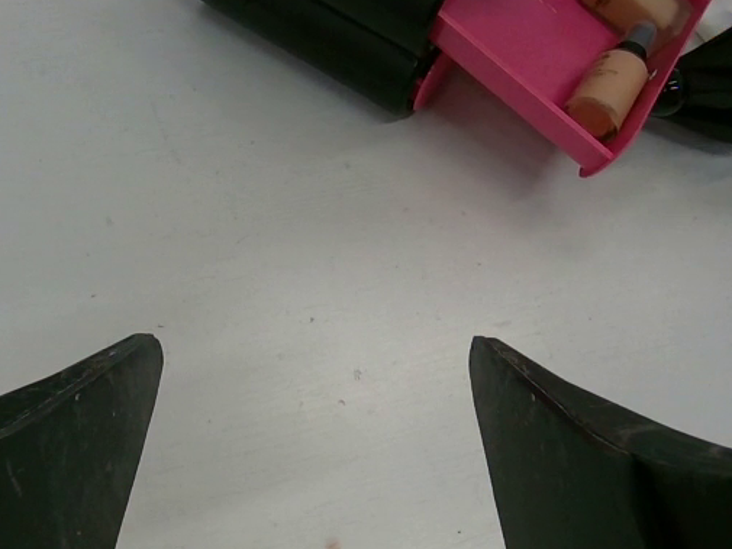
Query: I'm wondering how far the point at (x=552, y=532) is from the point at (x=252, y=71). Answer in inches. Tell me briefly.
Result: It's about 15.8 in.
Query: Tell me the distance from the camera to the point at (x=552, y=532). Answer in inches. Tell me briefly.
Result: Roughly 3.7 in.
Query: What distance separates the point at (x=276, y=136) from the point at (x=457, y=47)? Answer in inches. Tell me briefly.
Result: About 5.5 in, straight-line.
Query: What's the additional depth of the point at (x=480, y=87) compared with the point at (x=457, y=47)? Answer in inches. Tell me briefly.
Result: Around 4.2 in deeper.
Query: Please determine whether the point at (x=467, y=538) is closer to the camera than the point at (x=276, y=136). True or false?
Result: True
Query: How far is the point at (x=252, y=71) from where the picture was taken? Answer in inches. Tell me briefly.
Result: About 16.8 in.
